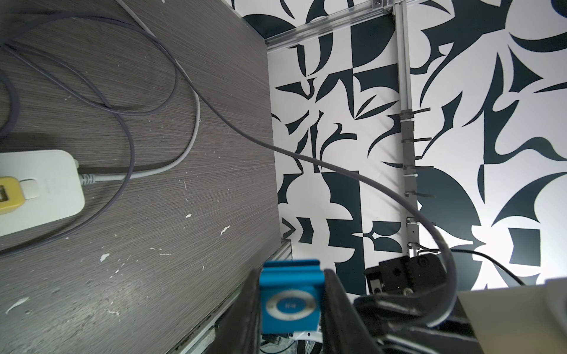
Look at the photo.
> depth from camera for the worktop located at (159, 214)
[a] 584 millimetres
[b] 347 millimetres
b
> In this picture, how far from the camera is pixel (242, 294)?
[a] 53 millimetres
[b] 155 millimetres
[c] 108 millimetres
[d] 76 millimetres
d
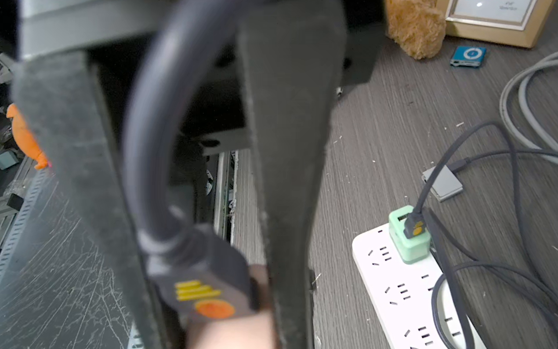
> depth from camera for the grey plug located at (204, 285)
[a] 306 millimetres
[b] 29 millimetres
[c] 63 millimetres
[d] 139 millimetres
c
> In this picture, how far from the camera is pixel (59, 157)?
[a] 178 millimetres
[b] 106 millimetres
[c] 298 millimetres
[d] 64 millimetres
d
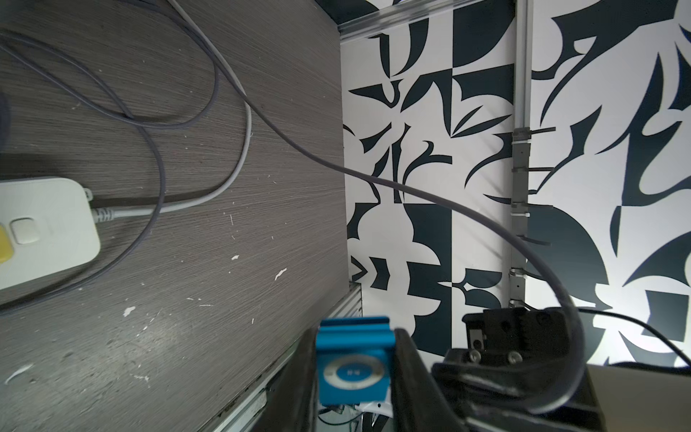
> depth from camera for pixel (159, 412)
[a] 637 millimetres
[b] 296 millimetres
b
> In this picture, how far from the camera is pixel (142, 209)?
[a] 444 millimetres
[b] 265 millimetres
b
